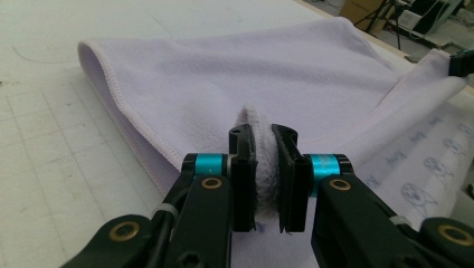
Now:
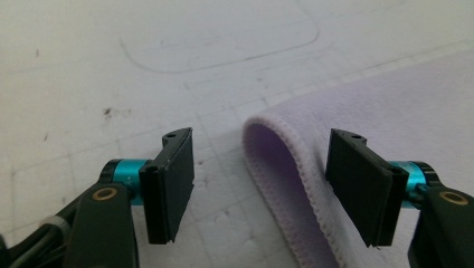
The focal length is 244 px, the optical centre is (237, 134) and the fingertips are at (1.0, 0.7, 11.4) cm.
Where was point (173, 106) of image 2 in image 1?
[52, 79]
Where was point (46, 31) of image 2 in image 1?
out of view
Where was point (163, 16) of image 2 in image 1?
[51, 32]
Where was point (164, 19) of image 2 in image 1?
[51, 34]
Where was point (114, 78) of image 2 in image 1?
[6, 66]
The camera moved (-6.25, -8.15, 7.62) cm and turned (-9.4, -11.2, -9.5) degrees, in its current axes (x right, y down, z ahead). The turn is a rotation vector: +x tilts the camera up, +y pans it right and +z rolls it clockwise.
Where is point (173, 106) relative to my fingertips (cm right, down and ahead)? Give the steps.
Match in image 1: (52, 79)
Lens distortion: small
Without the rotation = (52, 79) rotated by (9.4, 11.2, 9.5) degrees = (124, 19)
Disparity in y = 19 - 106 = -87 px
Pixels from centre = 19 - 134 = -115 px
Depth = (focal length * move down - pixels from centre * move ahead) / disparity = (244 * (-8.15) - (-115) * 7.62) / (-87) = (-1988.6 - (-876.3)) / (-87) = -1112.3 / (-87) = 12.8 cm
Right of the camera = (x - centre x) * depth / focal length = (173 - 237) * 12.8 / 244 = -3.4 cm
Down from the camera = (y - centre y) * depth / focal length = (106 - 134) * 12.8 / 244 = -1.5 cm
From the fingertips = (right, down, depth) - fingertips = (-3.4, -1.5, 12.8) - (1.0, 0.7, 11.4) = (-4.4, -2.2, 1.4) cm
If I closed now, would that point be between the fingertips? no
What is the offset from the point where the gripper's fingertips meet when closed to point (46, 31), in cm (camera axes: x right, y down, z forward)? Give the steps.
Match in image 1: out of view, so can't triangulate
Estimated depth ~ 14.0 cm
Right of the camera ~ -11.1 cm
Down from the camera ~ -6.0 cm
From the fingertips = (right, down, depth) - fingertips = (-11.1, -6.0, 14.0) - (1.0, 0.7, 11.4) = (-12.1, -6.7, 2.6) cm
If I closed now, would that point be between the fingertips? no
